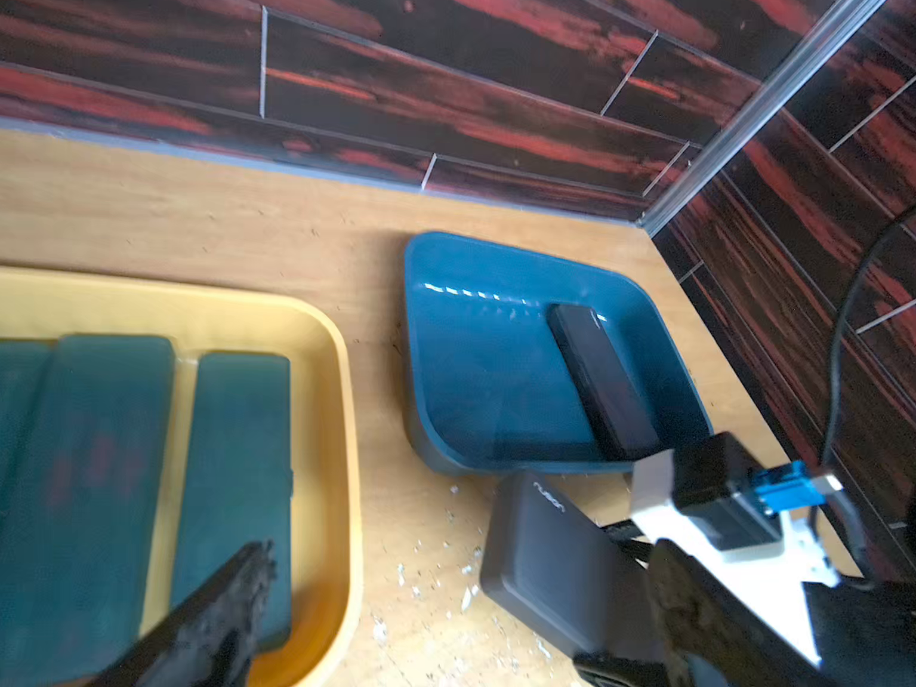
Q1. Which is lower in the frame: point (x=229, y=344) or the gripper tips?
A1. The gripper tips.

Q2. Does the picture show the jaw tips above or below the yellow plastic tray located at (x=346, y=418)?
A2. Below.

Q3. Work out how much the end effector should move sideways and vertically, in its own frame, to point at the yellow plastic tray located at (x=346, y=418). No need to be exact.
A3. 74 mm left; 96 mm down.

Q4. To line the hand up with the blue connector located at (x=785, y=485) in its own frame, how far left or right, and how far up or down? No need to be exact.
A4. 123 mm right; 25 mm down.

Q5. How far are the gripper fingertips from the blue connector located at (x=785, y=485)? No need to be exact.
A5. 134 mm.

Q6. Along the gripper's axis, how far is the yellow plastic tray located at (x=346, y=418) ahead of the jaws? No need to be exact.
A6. 173 mm.

